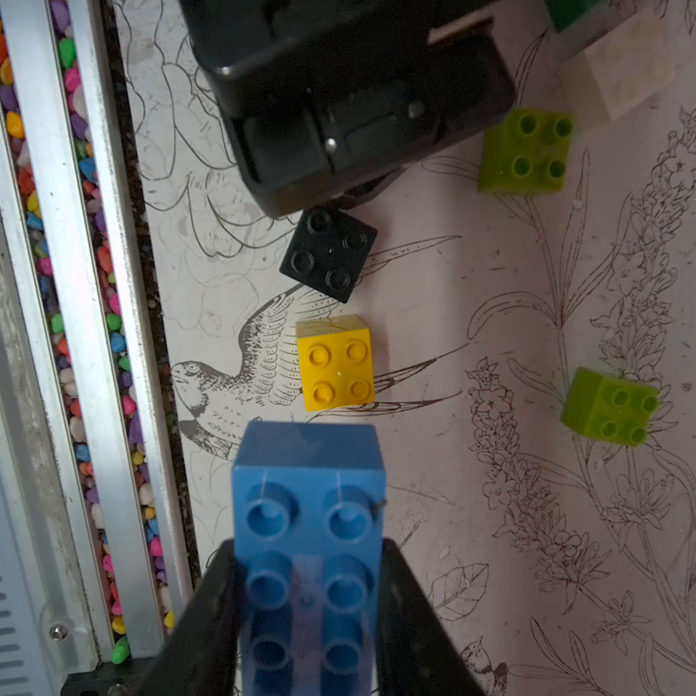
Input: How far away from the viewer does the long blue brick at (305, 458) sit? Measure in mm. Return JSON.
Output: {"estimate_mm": 81}
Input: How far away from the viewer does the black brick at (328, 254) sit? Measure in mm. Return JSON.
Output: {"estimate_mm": 164}
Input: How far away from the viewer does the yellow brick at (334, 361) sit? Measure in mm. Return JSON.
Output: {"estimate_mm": 171}
